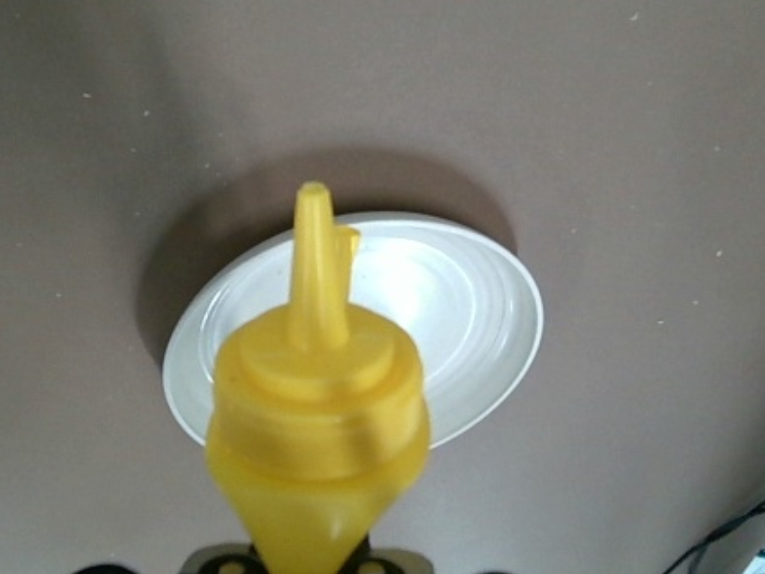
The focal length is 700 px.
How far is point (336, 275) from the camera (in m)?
0.125
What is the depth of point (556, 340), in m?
0.436
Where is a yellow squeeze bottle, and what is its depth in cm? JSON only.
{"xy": [320, 425], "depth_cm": 11.4}
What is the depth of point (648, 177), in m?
0.356
